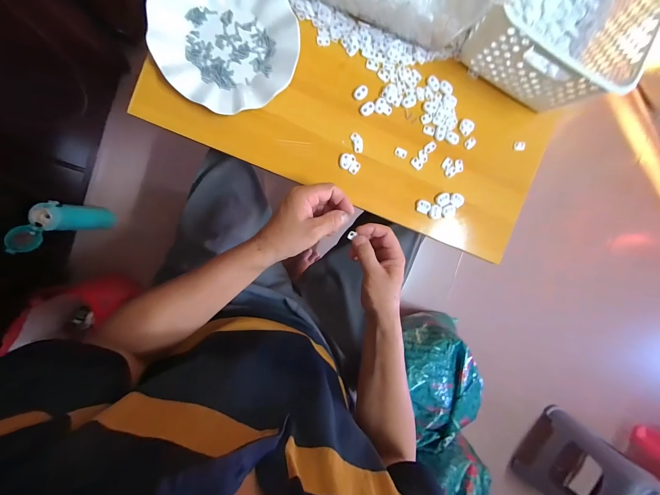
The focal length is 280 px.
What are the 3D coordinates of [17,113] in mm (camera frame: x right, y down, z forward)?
(-653, -279, 580)

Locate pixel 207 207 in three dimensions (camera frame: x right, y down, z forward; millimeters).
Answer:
(-218, -71, 493)

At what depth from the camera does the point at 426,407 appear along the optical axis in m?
0.707

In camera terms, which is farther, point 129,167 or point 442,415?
point 129,167

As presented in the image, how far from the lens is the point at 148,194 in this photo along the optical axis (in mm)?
888

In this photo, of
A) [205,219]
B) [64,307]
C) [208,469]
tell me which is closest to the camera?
[208,469]

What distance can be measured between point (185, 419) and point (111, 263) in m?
0.853

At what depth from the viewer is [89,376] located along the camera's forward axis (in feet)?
1.671

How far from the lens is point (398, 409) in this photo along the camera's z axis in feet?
1.294

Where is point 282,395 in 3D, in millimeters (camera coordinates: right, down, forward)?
(-63, 195, 366)

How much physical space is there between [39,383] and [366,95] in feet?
2.267

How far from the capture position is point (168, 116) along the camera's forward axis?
1.223 feet

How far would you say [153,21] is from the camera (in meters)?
0.346

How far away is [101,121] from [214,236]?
60.3cm

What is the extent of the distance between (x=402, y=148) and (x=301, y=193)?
0.192 m

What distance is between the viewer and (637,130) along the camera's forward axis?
109.9cm

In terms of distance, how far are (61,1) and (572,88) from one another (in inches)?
36.91

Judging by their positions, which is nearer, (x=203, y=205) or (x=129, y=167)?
(x=203, y=205)

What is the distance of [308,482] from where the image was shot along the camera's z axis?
0.222 m

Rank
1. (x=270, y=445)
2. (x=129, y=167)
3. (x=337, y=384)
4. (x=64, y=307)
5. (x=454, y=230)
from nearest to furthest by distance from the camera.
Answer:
(x=270, y=445) < (x=337, y=384) < (x=454, y=230) < (x=64, y=307) < (x=129, y=167)

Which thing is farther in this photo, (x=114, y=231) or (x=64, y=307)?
(x=114, y=231)

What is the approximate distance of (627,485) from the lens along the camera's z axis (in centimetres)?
84.0

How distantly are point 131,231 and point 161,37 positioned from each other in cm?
71.7
